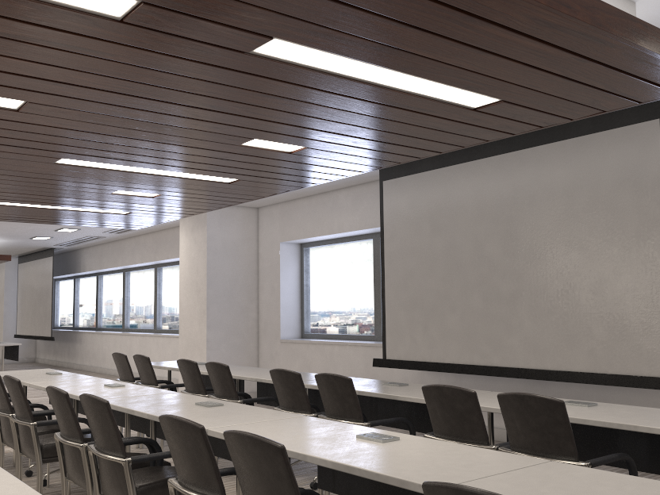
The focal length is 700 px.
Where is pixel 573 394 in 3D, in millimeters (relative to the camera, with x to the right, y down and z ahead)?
(2233, 1351, 6382)

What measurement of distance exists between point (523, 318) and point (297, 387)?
7.74 feet

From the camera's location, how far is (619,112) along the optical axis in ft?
17.9

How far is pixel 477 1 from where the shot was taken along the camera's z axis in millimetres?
2593

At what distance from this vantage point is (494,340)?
634 cm

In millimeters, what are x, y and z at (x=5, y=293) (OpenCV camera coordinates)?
(-8963, 1263, 19829)

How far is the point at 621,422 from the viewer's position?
3.28 m

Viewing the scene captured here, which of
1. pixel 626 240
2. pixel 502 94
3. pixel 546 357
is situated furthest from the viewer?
pixel 546 357

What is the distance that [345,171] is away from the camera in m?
5.77

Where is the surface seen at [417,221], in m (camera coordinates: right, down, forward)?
(0.90, -0.27, 7.21)

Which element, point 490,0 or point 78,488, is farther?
point 78,488

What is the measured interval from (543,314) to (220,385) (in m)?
2.76

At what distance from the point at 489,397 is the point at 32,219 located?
6.28 m

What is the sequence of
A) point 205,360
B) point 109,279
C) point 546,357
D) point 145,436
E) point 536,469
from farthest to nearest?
point 109,279 → point 205,360 → point 145,436 → point 546,357 → point 536,469

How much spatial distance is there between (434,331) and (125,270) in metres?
10.8

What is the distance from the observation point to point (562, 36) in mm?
2928

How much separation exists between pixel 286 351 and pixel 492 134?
6.23 meters

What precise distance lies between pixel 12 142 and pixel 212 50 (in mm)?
2270

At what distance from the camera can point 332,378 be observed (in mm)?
4404

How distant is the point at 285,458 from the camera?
2.19 meters

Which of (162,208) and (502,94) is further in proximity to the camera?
(162,208)

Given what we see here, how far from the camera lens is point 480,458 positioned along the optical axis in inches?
101

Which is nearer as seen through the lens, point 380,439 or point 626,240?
point 380,439
